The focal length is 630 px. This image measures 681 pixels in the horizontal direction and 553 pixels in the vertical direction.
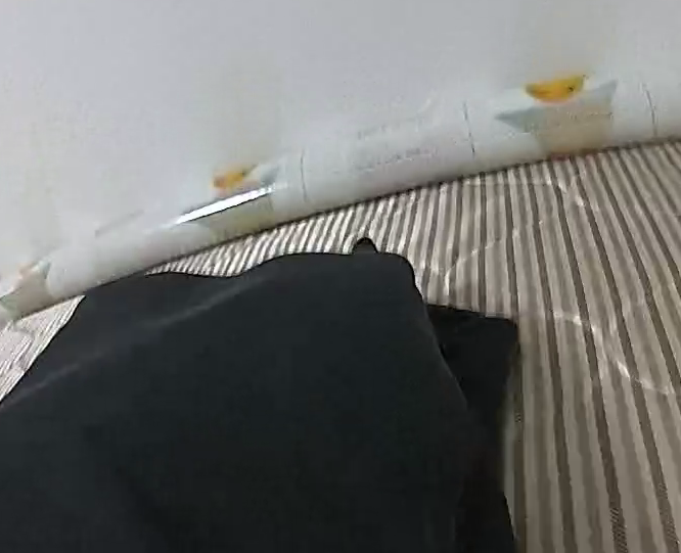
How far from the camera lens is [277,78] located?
1.545 feet

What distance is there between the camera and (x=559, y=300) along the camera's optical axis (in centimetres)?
28.6

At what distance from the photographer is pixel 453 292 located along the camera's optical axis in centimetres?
32.6

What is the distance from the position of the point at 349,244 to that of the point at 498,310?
14.5cm

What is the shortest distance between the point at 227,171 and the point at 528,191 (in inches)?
9.56

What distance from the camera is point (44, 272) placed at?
0.555 meters

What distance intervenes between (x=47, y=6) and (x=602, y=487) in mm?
532

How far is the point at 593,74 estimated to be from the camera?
0.411 metres

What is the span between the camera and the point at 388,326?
0.208 metres

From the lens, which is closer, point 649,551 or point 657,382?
point 649,551

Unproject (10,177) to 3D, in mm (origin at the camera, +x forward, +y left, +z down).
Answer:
(560, 323, -112)

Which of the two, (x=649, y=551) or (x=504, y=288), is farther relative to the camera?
(x=504, y=288)

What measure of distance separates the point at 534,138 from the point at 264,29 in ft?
0.699

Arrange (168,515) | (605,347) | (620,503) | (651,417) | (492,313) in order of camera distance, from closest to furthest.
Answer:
(168,515), (620,503), (651,417), (605,347), (492,313)

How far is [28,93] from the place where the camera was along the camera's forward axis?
510 mm

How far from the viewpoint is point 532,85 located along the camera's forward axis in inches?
16.52

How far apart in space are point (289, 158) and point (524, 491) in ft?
1.100

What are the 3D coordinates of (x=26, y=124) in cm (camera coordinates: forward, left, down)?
(52.7, 29.1, -15.4)

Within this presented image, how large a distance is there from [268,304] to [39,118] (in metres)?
0.421

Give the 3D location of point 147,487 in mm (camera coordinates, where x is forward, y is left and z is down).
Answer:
(166, 56, 57)

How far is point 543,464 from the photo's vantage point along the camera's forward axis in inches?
8.20

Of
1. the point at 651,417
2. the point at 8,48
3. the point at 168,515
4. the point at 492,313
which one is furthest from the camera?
the point at 8,48

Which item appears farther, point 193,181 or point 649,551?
point 193,181
